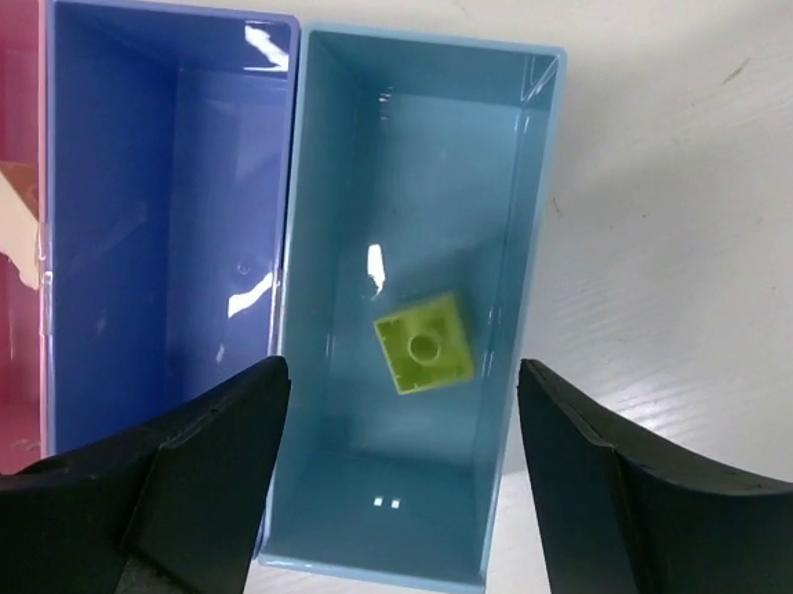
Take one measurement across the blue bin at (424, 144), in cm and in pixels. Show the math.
Real size: about 16.4 cm
Edges: (368, 579), (435, 38)
Apparent size = sqrt((435 - 368)^2 + (579 - 38)^2) = 545 px
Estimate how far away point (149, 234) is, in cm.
21.7
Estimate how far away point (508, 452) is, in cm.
24.1
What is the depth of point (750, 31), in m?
0.21
